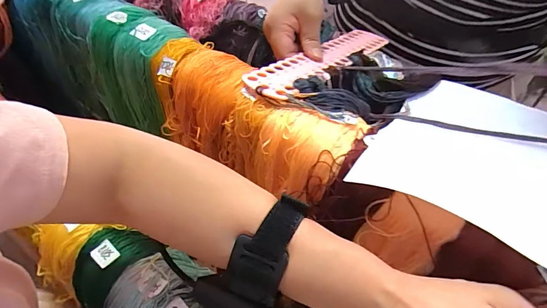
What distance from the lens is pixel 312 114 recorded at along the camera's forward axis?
0.337 meters

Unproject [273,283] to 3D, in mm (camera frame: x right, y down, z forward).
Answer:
(0, 83, 225)

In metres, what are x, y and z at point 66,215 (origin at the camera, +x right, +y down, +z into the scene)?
(-0.140, 0.041, 0.238)

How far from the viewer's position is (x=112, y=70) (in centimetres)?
44.8

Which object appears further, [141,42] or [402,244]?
[141,42]

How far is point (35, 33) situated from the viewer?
0.542 metres

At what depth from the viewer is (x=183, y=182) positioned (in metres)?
0.227

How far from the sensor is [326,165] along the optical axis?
0.310m

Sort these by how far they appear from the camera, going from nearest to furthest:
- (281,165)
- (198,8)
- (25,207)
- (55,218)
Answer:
(25,207)
(55,218)
(281,165)
(198,8)

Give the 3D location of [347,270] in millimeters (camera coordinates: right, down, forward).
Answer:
(45, 71, 213)

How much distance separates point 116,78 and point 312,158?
29.0cm

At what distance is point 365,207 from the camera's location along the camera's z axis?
29.4 cm

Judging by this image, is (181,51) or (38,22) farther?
(38,22)

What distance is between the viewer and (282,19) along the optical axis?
42.2 cm

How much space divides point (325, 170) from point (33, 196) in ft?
0.702

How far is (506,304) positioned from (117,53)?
1.488ft

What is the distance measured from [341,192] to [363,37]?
1.045 feet

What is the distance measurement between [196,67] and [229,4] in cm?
24.2

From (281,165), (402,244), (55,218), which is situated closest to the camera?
(55,218)

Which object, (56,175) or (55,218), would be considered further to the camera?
(55,218)

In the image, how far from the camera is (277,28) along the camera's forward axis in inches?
16.84

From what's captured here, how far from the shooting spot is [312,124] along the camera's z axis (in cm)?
32.7

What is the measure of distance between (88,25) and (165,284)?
1.172ft
